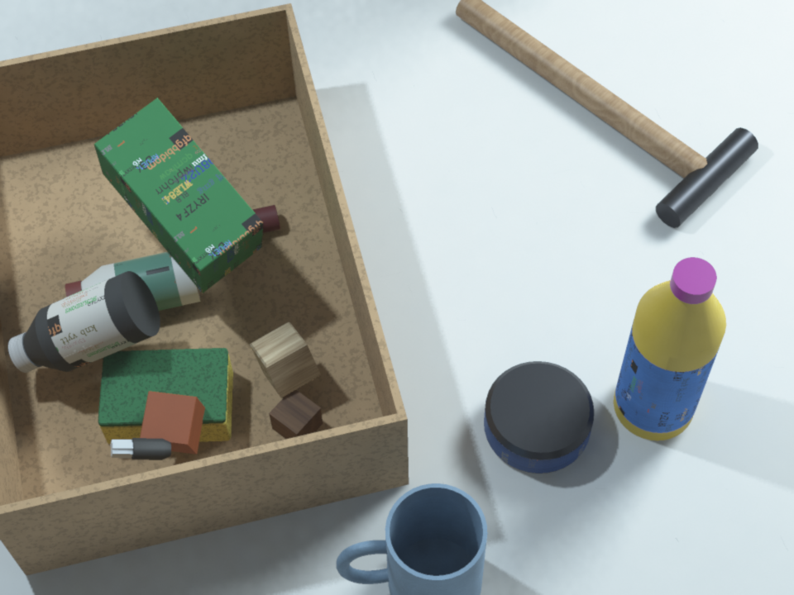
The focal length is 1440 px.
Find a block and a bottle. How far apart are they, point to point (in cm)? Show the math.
Block: pixel (174, 420), depth ≈ 107.6 cm
Bottle: pixel (88, 326), depth ≈ 109.9 cm
Difference across the image ≈ 9.8 cm
Depth difference = 109.9 - 107.6 = 2.3 cm
Total distance = sqrt(difference across the image^2 + depth difference^2) = sqrt(9.8^2 + 2.3^2) = 10.1 cm
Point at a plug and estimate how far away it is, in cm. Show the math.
Position in the image: (141, 449)
Edge pixels: (111, 449), (170, 449)
Span in the image = 170 - 111 = 59 px
Actual span ≈ 4.3 cm
Distance = focal length * actual span / span in the image = 1440 * 4.3 / 59 = 104.9 cm
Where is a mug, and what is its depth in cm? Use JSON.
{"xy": [426, 545], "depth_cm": 109.8}
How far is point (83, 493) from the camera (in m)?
0.999
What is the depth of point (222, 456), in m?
1.011
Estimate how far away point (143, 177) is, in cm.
111.0
